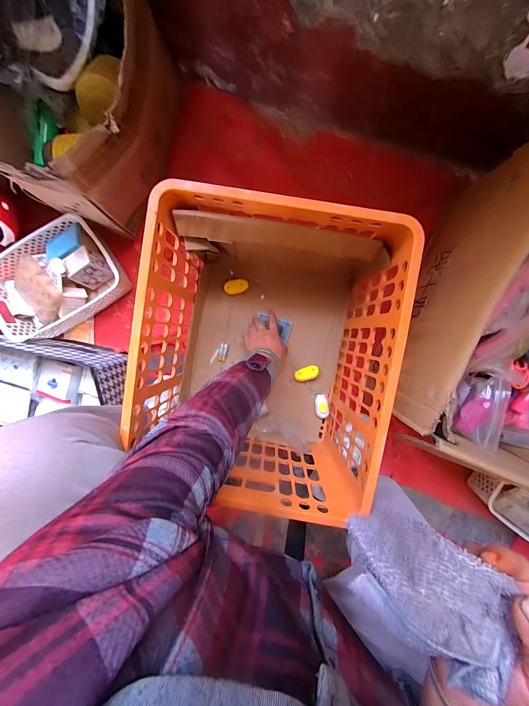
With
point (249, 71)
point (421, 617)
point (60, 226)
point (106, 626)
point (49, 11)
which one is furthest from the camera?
point (60, 226)

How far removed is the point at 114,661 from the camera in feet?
0.348

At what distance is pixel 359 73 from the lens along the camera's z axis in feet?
1.612

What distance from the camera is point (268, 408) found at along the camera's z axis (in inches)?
25.96

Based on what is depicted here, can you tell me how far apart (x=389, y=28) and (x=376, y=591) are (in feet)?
2.408

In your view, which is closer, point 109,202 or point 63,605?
point 63,605

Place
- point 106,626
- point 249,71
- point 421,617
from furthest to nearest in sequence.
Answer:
point 249,71, point 421,617, point 106,626

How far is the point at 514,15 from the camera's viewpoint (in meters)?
0.362

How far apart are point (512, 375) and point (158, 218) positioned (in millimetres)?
649

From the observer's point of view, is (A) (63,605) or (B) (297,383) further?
(B) (297,383)

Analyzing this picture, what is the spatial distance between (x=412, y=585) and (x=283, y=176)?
0.732 meters

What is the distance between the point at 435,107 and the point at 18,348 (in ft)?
3.271

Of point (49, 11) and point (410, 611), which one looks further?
point (49, 11)

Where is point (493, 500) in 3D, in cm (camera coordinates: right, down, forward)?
(53.2, 34.3, 60.8)

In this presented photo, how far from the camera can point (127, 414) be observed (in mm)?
396

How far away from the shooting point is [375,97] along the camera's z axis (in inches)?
21.20

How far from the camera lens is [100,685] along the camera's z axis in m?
0.101

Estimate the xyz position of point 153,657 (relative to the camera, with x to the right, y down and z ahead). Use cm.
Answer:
(-5.4, 14.8, 12.7)

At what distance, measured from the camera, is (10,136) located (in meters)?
0.487

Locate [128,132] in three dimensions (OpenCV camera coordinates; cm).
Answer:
(-22.6, -36.6, 43.5)

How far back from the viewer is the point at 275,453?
0.573 m

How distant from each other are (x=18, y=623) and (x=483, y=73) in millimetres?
811

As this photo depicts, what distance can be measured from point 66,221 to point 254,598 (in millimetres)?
759
